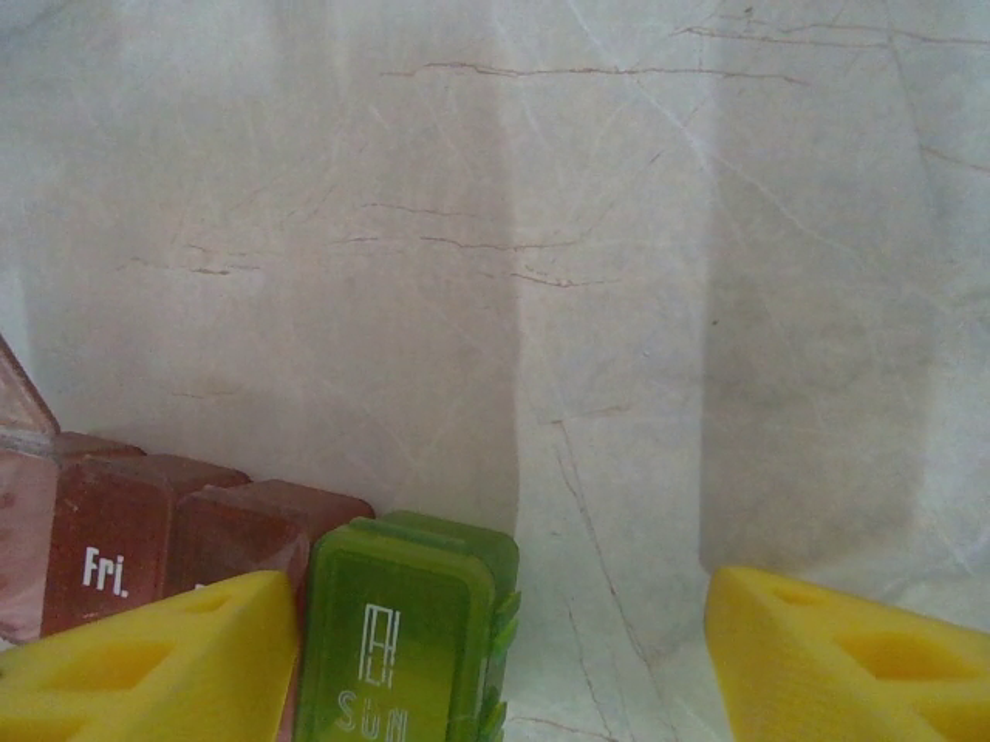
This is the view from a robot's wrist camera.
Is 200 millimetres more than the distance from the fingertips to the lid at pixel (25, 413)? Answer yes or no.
Yes
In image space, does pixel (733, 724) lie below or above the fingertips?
Below
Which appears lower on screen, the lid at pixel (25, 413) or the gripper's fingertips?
The gripper's fingertips
